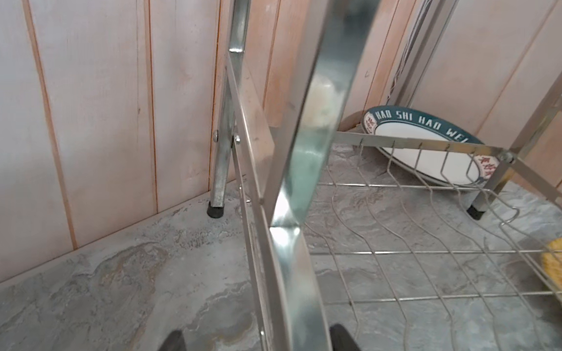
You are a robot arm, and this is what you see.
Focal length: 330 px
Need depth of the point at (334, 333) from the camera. From where the picture was taken, the point at (334, 333) is about 9.0 cm away.
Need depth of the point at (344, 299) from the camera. From where the picture was taken, the point at (344, 299) is about 27.3 cm away.
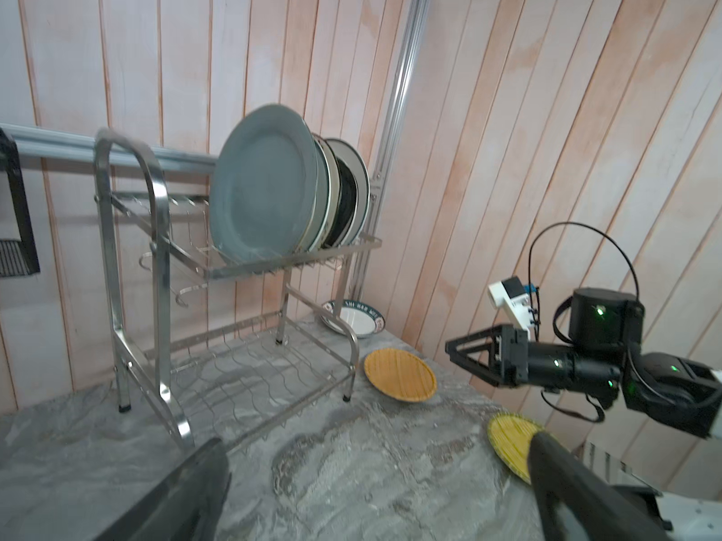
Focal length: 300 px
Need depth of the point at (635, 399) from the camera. From where the picture was taken, the point at (635, 399) is about 32.1 cm away.
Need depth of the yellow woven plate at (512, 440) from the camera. From where the picture was taken, the yellow woven plate at (512, 440) is about 61.0 cm away.
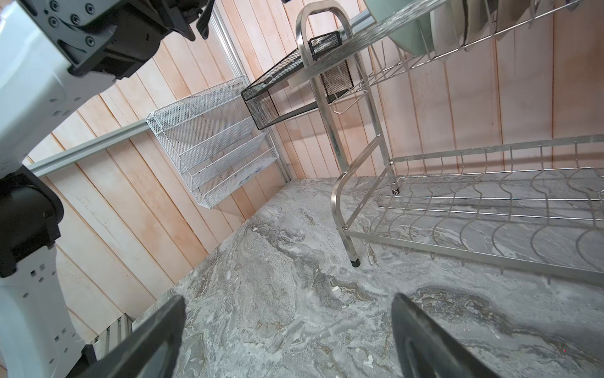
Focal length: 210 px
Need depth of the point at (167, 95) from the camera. From where the picture was taken, the point at (167, 95) is about 72.0 cm away.
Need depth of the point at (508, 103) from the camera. From where the picture was taken, the point at (508, 103) is about 41.0 cm away.
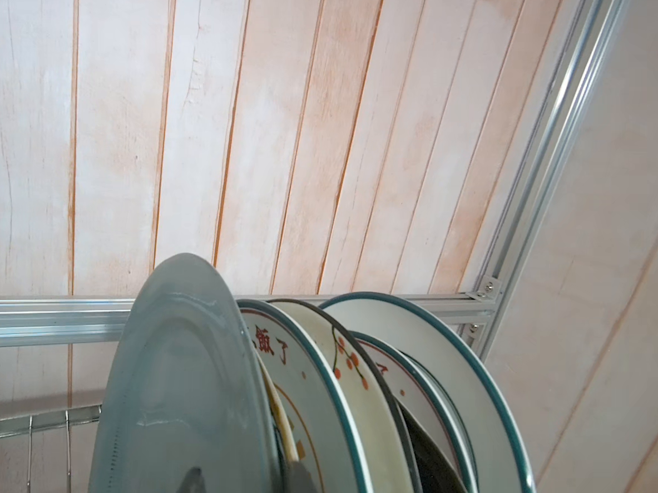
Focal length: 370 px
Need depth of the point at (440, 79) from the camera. From where the picture was taken, the point at (440, 79) is about 47.6 cm away.
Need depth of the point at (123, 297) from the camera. From where the picture was taken, the point at (123, 297) is about 31.9 cm away.
